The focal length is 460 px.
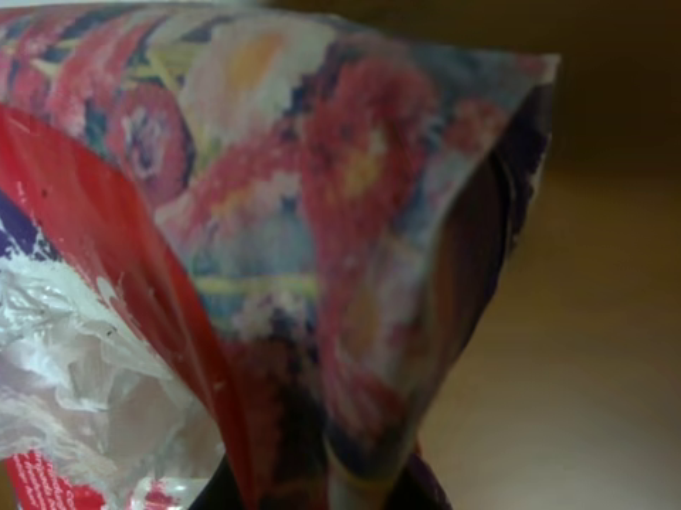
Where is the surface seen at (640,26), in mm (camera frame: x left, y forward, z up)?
(-113, 184, 87)

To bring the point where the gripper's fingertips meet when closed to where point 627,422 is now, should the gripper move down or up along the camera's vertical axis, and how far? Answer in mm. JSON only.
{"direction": "down", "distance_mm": 30}

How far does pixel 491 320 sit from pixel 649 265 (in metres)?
0.06

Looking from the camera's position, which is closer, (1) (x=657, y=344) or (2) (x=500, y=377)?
(1) (x=657, y=344)

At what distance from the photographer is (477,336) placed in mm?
209

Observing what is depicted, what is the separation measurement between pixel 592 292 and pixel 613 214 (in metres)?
0.03

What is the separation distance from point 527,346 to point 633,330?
38 millimetres

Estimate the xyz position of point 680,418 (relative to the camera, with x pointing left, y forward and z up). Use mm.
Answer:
(-123, 179, -60)

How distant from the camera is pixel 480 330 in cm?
20.9

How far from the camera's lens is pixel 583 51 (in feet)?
0.63

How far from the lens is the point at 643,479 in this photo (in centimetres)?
18.3

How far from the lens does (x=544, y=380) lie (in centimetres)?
19.8

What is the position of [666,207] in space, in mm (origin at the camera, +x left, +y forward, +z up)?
(-120, 180, 18)

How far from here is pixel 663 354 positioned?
18.1cm

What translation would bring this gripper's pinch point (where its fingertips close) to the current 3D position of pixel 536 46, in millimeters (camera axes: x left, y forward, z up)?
(-90, 104, 122)

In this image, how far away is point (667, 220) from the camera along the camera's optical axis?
18.0 centimetres

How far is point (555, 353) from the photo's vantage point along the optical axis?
19.6cm

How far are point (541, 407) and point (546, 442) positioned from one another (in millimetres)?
14

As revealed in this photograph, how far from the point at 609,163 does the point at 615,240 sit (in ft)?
0.10

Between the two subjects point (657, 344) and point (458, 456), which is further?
point (458, 456)

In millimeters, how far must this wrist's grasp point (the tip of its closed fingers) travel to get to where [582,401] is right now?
145

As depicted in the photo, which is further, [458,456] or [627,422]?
[458,456]

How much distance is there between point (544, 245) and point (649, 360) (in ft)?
0.18

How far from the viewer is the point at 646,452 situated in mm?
183
